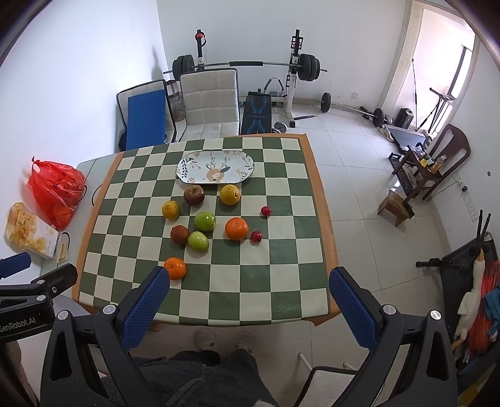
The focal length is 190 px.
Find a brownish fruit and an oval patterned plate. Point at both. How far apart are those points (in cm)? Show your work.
Brownish fruit: at (179, 234), depth ≈ 50.9 cm
Oval patterned plate: at (209, 166), depth ≈ 68.5 cm
Offset in the image plane ≈ 23.4 cm
Depth offset = 68.5 − 50.9 = 17.6 cm
Straight-line distance = √(offset in the image plane² + depth offset²) = √(23.4² + 17.6²) = 29.3 cm
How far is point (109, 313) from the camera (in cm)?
6.4
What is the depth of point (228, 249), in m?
0.54
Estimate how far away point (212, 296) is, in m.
0.47
